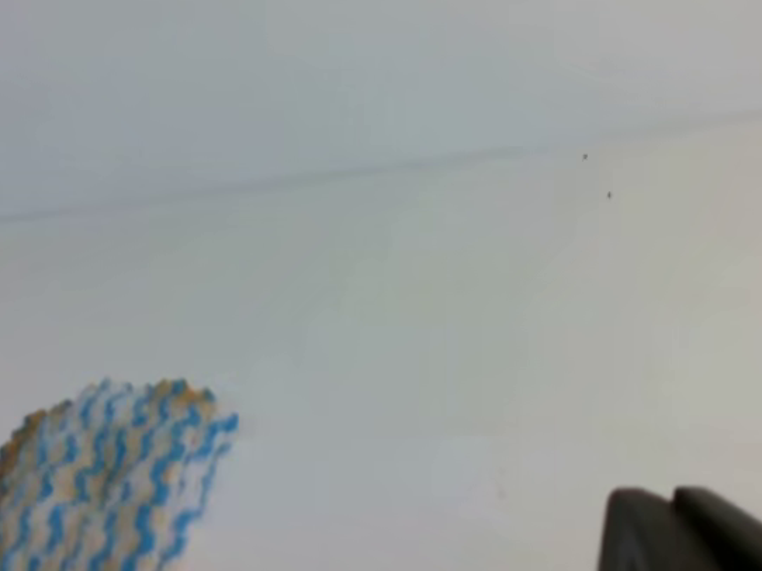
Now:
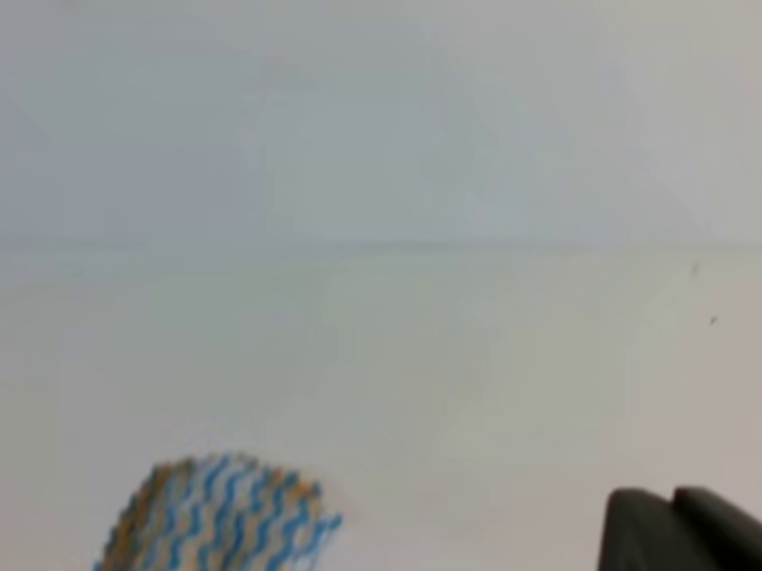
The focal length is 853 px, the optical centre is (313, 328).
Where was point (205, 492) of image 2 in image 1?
[83, 421]
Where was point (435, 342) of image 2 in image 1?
[331, 266]
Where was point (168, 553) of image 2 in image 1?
[39, 484]
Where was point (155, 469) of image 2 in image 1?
[28, 417]
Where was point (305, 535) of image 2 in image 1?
[197, 436]
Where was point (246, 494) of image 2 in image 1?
[128, 411]
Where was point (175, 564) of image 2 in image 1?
[47, 492]
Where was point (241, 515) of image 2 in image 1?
[122, 431]
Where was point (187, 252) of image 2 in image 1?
[60, 235]
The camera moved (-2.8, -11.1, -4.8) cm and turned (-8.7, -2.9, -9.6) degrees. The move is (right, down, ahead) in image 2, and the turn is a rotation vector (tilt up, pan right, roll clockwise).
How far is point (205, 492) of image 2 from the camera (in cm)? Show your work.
Match in image 1: (83, 421)
Lens distortion: small
Without the rotation = (83, 421) rotated by (8.7, 2.9, 9.6) degrees = (128, 256)
Parallax in y = 256 - 492 = -236 px
Pixels from centre = 256 - 328 = -72 px
Depth = (focal length * move down - pixels from centre * move ahead) / parallax = (853 * (-11.1) - (-72) * (-4.8)) / (-236) = (-9468.3 - 345.6) / (-236) = -9813.9 / (-236) = 41.6 cm
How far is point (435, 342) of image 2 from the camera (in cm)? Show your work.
Match in image 1: (331, 266)
Lens distortion: small
Without the rotation = (331, 266) rotated by (8.7, 2.9, 9.6) degrees = (396, 141)
Parallax in y = 141 - 342 = -201 px
Pixels from centre = 141 - 328 = -187 px
Depth = (focal length * move down - pixels from centre * move ahead) / parallax = (853 * (-11.1) - (-187) * (-4.8)) / (-201) = (-9468.3 - 897.6) / (-201) = -10365.9 / (-201) = 51.6 cm
